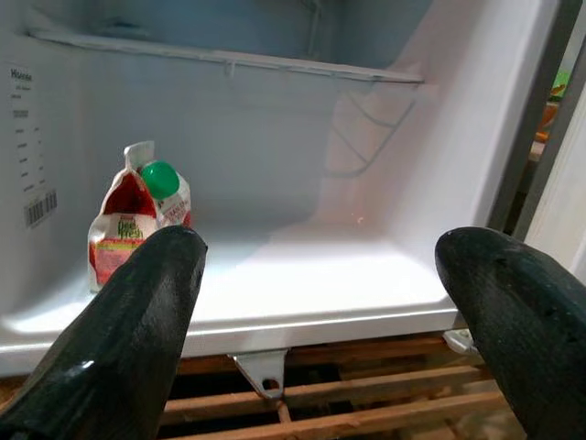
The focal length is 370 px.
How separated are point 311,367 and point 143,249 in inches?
10.51

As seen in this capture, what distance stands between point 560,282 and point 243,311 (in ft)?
0.81

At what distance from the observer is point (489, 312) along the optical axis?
0.08 metres

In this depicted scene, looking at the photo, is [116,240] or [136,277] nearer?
[136,277]

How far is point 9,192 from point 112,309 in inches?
10.46

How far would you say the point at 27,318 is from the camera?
0.25 meters

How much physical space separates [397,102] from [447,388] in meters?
0.28

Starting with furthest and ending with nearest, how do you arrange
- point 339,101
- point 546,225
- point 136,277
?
point 339,101 > point 546,225 > point 136,277

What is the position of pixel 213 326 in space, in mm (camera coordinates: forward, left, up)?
(277, 59, -83)

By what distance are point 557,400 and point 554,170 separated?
23.6 centimetres

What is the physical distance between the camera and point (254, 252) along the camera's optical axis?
37.8 centimetres

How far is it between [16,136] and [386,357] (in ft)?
1.13

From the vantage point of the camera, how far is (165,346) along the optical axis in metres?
0.07

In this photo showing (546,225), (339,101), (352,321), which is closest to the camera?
(546,225)

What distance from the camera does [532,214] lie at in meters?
0.26

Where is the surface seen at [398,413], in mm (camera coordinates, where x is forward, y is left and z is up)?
(262, -76, -141)

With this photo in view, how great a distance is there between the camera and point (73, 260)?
0.31 meters

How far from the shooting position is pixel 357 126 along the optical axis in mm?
465

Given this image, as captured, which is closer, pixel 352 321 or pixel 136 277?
pixel 136 277

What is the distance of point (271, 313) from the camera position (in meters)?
0.29

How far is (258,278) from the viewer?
333 millimetres

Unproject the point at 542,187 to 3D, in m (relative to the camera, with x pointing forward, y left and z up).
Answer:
(0.257, -0.176, 0.021)

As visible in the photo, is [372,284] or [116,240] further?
[372,284]
